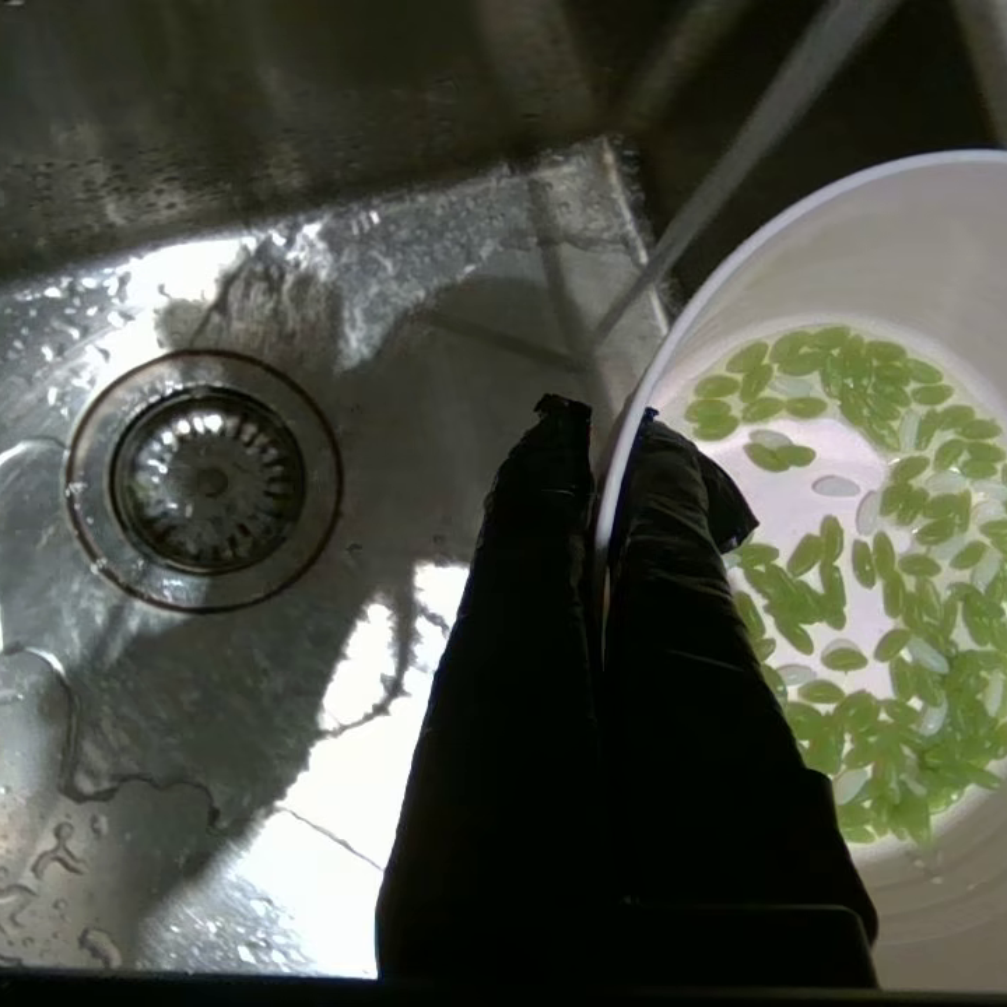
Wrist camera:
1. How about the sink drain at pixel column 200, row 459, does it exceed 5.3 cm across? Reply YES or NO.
YES.
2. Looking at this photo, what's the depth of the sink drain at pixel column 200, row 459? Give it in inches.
16.0 in.
